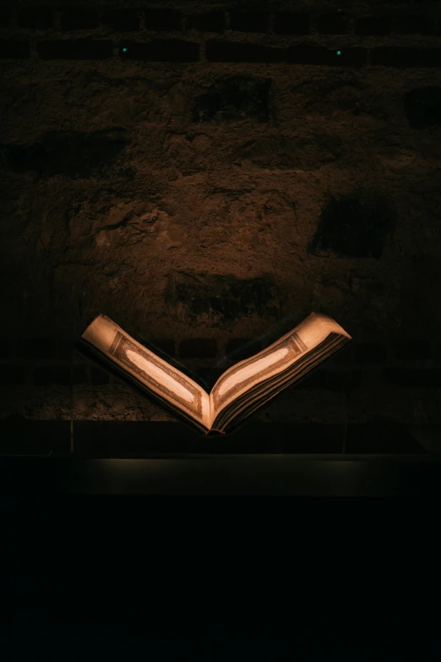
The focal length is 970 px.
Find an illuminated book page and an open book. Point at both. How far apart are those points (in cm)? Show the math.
Illuminated book page: pixel (272, 360), depth ≈ 118.8 cm
Open book: pixel (231, 384), depth ≈ 117.8 cm
Offset in the image plane ≈ 5.8 cm
Depth offset = 118.8 - 117.8 = 1.0 cm
Distance = √(offset in the image plane² + depth offset²) = √(5.8² + 1.0²) = 5.9 cm
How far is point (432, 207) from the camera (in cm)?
131.4
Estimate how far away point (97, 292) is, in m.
1.32
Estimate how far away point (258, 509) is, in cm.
105.1
